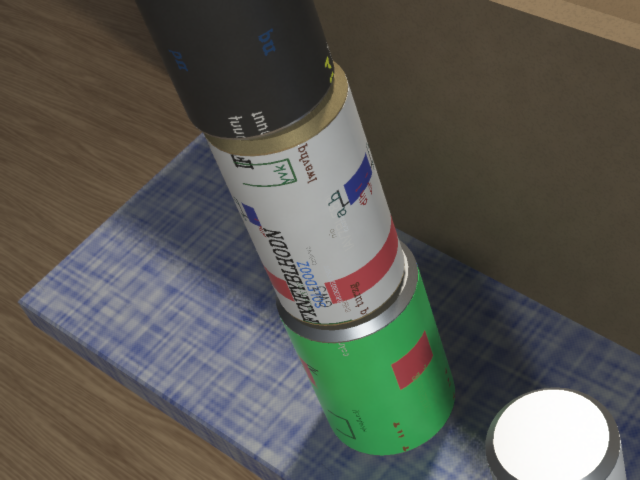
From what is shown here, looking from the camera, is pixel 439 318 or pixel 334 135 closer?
pixel 334 135

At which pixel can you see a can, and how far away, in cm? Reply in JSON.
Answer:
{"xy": [380, 371], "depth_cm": 57.2}

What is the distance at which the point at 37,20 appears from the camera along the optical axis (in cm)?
292.2

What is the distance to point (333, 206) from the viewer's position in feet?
1.637

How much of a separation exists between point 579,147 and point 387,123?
0.484ft

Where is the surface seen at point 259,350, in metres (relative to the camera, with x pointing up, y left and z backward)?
(-0.068, 0.037, -0.706)

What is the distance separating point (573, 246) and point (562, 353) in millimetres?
73

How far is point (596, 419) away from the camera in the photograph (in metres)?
0.454

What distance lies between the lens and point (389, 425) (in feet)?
1.982

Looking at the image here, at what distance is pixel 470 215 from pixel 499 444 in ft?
0.741

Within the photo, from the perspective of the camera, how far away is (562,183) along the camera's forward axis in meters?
0.571

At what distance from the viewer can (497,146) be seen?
1.942 ft

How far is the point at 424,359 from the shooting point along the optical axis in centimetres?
58.8

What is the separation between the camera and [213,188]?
0.822m

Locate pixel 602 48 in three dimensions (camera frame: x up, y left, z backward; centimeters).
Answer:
(8.0, -11.8, -48.2)

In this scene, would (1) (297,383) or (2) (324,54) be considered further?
(1) (297,383)

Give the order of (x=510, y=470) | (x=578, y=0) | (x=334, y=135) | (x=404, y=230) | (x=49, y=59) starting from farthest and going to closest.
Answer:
(x=49, y=59), (x=578, y=0), (x=404, y=230), (x=334, y=135), (x=510, y=470)

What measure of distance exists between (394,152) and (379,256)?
156mm
